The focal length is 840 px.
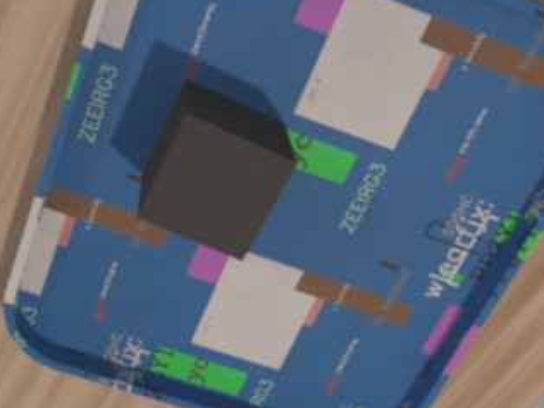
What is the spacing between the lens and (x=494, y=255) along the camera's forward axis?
318mm

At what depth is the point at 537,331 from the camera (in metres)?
0.337

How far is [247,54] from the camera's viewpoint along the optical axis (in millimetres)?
279

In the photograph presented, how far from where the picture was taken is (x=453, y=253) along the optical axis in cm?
31.6

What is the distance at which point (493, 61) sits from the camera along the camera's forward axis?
0.288 m

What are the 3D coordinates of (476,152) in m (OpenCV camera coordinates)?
(0.069, -0.017, 0.300)

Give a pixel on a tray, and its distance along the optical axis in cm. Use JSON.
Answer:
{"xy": [379, 193], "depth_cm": 30.3}

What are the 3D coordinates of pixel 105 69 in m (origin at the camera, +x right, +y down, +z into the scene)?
(-0.054, -0.044, 0.276)

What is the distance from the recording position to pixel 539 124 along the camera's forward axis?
0.979 ft

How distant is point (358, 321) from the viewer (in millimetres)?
324

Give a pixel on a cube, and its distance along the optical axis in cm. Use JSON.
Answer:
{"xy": [216, 171], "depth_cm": 25.4}

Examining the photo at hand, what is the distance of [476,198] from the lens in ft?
1.009
